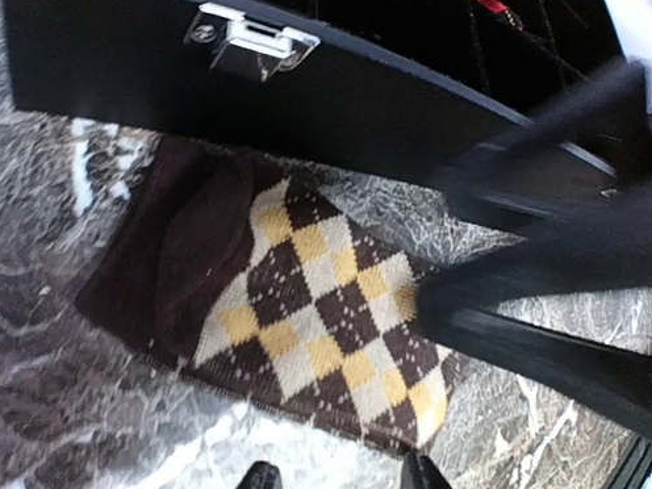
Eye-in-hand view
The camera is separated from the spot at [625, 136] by 4.3 inches.
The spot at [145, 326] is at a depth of 5.4 inches.
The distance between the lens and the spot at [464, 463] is 8.3 inches.
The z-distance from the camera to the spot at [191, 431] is 5.7 inches.
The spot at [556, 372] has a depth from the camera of 3.6 inches.
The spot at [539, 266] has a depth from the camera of 3.1 inches.
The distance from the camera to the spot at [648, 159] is 4.3 inches.
